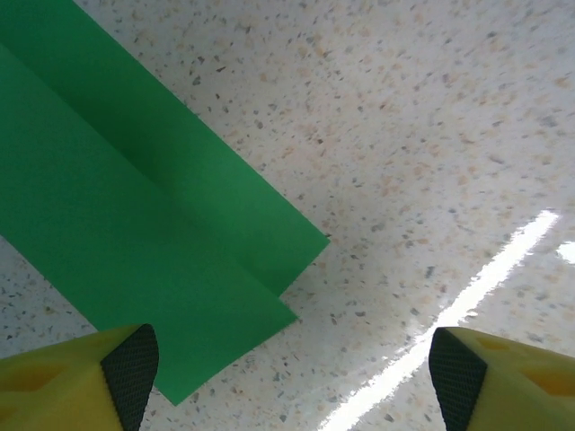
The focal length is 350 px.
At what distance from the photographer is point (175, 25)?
0.156m

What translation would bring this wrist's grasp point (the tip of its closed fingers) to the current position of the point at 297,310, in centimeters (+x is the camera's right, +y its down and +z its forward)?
(0.3, 0.7, 5.8)

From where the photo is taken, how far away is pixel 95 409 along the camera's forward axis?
0.068 m

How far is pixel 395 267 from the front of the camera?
148 mm

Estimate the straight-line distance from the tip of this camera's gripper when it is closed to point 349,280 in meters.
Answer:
0.062

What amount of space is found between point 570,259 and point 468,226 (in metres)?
0.043

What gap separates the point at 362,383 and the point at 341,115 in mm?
116

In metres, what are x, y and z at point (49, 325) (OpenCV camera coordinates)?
(-0.109, 0.051, 0.159)

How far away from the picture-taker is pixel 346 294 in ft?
0.492

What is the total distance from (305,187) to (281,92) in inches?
1.69

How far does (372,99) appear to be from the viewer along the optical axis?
0.150m

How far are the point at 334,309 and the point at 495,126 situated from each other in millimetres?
103

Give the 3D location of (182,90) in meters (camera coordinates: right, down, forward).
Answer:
(-0.047, -0.056, 0.156)

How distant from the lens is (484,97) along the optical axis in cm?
14.6

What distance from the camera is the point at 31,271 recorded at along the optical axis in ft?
0.525

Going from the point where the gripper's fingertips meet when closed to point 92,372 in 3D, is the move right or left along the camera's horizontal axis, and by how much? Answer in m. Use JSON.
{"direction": "left", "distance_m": 0.039}

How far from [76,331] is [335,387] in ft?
0.391

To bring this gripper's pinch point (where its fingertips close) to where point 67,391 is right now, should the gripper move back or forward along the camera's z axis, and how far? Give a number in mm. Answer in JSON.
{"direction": "back", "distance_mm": 33}

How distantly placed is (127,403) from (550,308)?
160 mm

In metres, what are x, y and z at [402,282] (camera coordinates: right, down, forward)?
(0.049, 0.029, 0.148)

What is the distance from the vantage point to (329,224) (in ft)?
0.494

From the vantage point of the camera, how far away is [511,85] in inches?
5.73
